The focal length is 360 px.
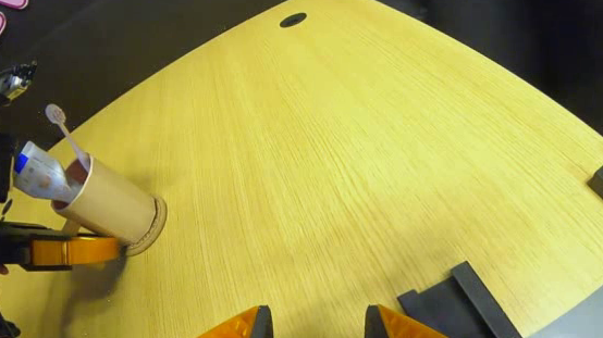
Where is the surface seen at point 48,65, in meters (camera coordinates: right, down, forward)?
(-0.553, -0.251, 0.582)

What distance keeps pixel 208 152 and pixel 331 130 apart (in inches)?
6.59

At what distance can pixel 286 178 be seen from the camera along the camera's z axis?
34.7cm

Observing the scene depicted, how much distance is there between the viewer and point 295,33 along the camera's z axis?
1.889ft

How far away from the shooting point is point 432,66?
372mm

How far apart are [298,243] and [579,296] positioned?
0.743 feet

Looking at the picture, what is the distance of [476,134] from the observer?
0.286 metres

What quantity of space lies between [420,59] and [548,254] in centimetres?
29.9

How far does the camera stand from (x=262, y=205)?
335 mm

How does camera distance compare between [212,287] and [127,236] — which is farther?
[127,236]

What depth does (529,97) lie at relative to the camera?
284mm

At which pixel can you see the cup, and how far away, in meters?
[108,200], 0.327 meters

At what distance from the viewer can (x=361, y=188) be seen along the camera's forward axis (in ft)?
0.987

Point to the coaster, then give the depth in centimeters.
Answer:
[156, 224], 37.4 centimeters

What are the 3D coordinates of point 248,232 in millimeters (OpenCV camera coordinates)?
(-49, 67, 320)

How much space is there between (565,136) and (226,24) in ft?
2.339

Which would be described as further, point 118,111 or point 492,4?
point 118,111

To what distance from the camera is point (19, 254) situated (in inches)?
8.78

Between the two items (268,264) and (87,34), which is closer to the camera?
(268,264)
